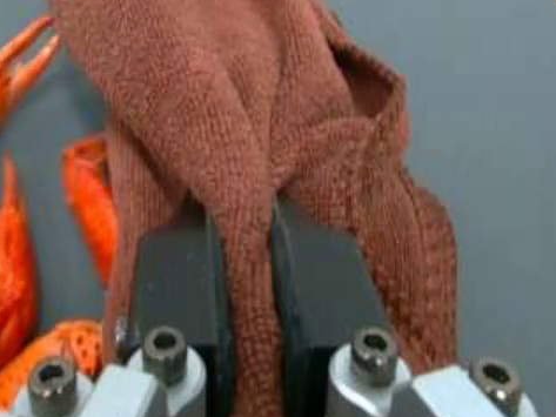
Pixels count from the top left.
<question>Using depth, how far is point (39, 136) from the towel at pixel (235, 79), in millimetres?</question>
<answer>approx. 79mm</answer>
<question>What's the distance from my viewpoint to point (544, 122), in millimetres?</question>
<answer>approx. 250mm</answer>
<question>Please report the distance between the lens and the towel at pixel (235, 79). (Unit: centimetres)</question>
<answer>approx. 14.0cm</answer>
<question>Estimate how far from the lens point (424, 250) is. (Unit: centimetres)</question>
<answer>approx. 15.6cm</answer>
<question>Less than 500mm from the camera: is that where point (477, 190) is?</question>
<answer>yes</answer>
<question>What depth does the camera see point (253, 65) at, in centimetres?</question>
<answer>approx. 14.5cm</answer>
